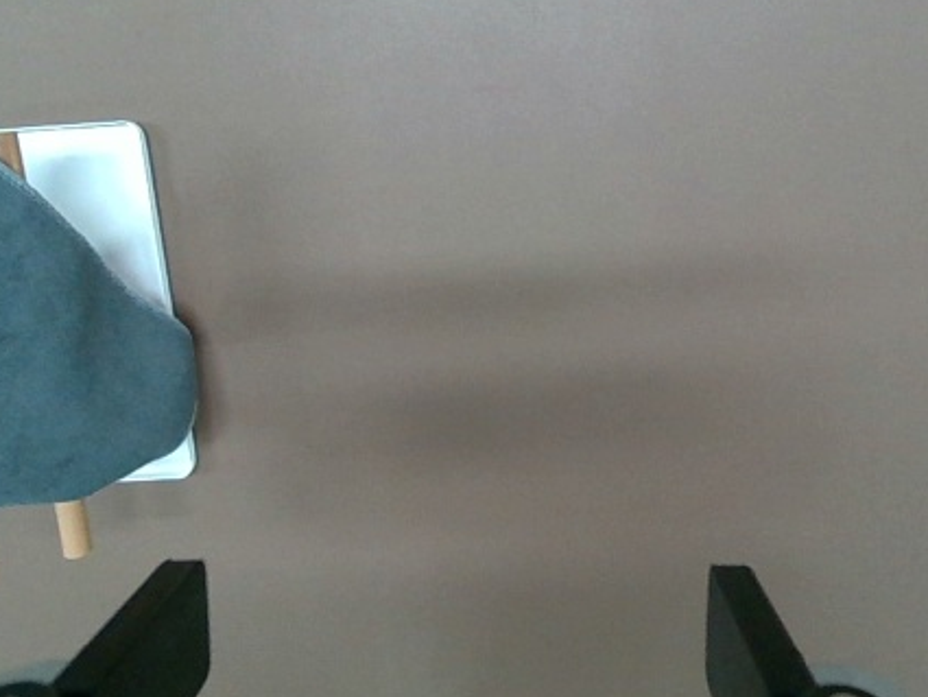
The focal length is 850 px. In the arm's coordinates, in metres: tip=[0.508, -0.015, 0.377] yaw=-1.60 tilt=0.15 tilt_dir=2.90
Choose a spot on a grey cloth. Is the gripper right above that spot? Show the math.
Grey cloth: pixel (44, 381)
Where the gripper would land: (518, 217)
Error right in the image ≈ -0.236 m
Error up in the image ≈ -0.055 m
Image right, in the arm's axes = (cos(yaw), sin(yaw)) = (cos(-1.60), sin(-1.60)) = (-0.029, -1.000)
Image up, in the arm's axes = (-sin(yaw), cos(yaw)) = (1.000, -0.029)
Move = error right × image right + error up × image up = -0.236 × (-0.029, -1.000) + (-0.055) × (1.000, -0.029) = (-0.048, 0.238) m
Target = tip + move = (0.508, -0.015) + (-0.048, 0.238) = (0.460, 0.223) m
Distance to move = √((-0.048)² + 0.238²) = 0.243 m
Lined up (within 0.02 m)? 0.243 ≥ 0.02, so no
